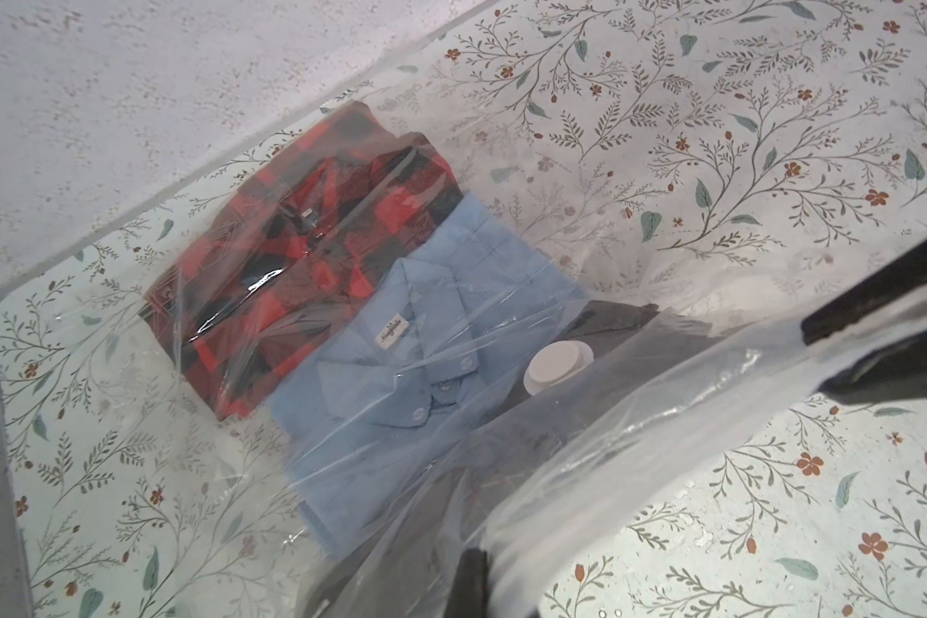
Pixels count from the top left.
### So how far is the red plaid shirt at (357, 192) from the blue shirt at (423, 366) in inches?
about 7.8 inches

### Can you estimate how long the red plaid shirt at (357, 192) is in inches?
about 13.3 inches

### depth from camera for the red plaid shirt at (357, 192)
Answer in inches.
about 17.3 inches

